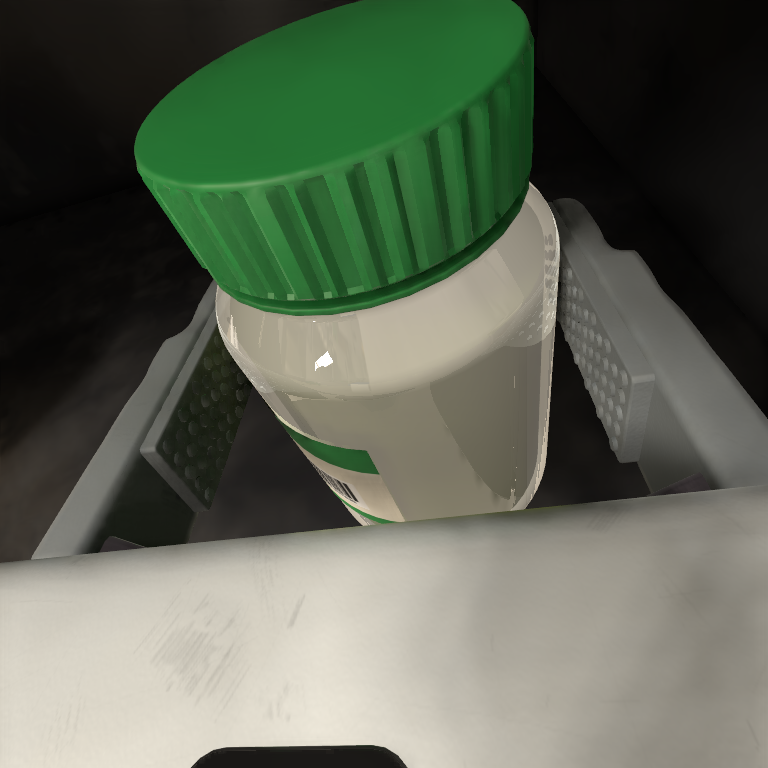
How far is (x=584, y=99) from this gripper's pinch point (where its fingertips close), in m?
0.402

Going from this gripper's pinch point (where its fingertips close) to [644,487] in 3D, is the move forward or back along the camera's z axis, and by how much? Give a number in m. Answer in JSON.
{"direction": "forward", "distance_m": 0.086}

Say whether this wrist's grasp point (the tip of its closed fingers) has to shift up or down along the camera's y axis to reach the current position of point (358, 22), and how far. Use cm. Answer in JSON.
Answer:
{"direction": "up", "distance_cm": 3.6}

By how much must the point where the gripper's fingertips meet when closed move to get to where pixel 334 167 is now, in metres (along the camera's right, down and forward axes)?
(-0.009, 0.008, -0.081)

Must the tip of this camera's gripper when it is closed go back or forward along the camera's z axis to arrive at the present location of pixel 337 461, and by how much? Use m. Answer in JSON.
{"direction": "back", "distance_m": 0.025}

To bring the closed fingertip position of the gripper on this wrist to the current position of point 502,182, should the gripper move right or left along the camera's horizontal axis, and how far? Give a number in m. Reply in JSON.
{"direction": "right", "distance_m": 0.017}

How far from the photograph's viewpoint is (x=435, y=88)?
0.066 meters

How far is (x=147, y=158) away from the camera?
0.251 ft

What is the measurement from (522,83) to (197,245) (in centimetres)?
5.8

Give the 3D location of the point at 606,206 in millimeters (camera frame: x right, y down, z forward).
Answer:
(170, -136, 359)

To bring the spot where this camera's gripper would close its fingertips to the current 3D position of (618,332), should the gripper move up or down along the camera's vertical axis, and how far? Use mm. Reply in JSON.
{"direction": "down", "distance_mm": 27}

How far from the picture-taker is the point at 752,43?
0.224 m

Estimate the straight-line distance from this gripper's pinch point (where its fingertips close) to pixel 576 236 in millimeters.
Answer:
54

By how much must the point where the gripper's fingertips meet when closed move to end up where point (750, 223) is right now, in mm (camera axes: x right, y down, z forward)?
(194, -50, 110)

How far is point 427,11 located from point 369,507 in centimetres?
11.8

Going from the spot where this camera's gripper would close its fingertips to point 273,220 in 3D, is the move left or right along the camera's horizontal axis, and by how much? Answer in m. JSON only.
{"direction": "left", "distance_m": 0.018}

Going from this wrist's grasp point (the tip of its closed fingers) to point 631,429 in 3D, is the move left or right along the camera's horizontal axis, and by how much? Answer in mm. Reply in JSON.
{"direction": "right", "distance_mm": 40}

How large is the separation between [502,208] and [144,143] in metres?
0.063

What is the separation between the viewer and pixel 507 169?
0.075m

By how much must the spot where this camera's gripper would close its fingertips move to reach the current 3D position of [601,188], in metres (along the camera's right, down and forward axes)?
(0.171, -0.120, 0.232)
